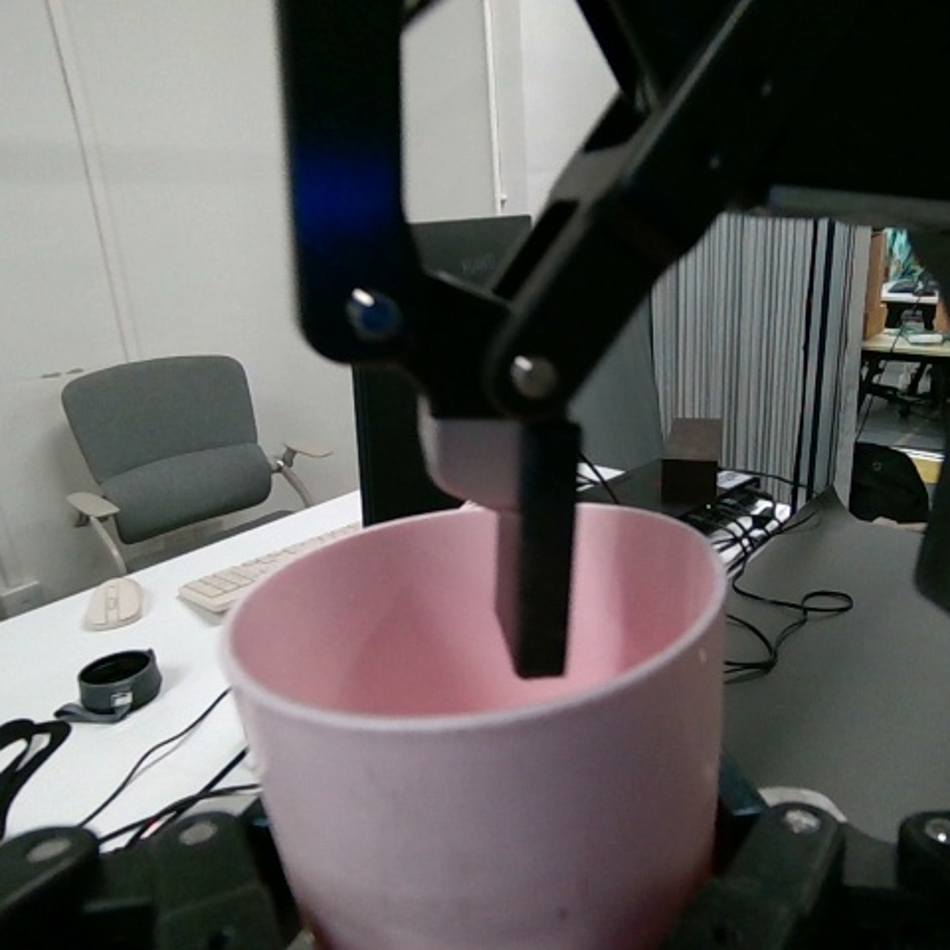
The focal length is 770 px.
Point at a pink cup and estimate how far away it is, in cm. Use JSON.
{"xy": [460, 802], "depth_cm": 8.2}
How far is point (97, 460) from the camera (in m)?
1.853
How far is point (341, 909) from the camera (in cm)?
9.4
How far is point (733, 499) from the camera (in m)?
1.167
